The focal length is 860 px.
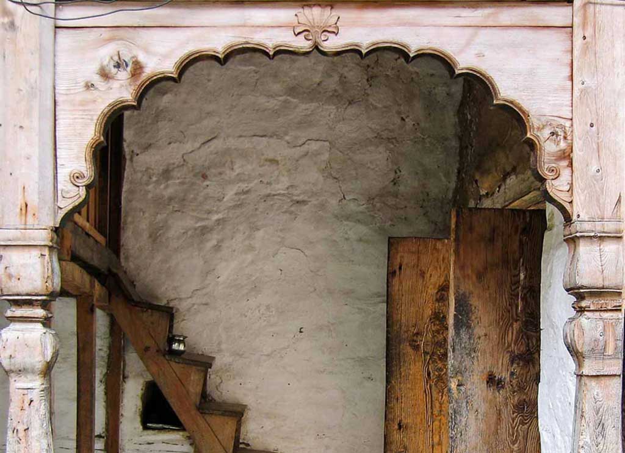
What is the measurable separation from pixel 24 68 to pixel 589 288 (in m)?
1.64

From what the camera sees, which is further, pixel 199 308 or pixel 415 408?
pixel 199 308

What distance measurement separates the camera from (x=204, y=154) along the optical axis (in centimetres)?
434

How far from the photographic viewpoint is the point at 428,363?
3.61m

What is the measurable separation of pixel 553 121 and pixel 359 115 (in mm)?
2070

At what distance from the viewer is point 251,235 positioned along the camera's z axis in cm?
432

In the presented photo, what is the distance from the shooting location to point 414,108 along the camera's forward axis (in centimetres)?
435

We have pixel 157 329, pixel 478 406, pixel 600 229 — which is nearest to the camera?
pixel 600 229

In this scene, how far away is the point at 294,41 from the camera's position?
2.35 meters

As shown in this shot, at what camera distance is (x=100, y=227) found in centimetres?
415

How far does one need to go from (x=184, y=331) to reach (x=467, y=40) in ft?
8.05

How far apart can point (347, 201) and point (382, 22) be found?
2.01 metres

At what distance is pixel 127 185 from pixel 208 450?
1.38m

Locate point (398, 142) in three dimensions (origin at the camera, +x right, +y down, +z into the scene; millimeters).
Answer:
(433, -423, 4340)

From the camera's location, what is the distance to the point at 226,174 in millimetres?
4332

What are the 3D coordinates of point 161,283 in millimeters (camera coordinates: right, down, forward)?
(-759, 285, 4316)

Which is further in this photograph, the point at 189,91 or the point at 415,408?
the point at 189,91

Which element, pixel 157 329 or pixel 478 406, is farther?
pixel 157 329

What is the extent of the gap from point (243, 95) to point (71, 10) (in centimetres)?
200

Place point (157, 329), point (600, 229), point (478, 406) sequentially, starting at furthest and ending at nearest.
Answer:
point (157, 329) → point (478, 406) → point (600, 229)

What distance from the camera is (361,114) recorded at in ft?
14.2

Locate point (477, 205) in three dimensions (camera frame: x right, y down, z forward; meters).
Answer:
(0.76, -0.10, 3.97)

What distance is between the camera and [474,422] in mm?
3279
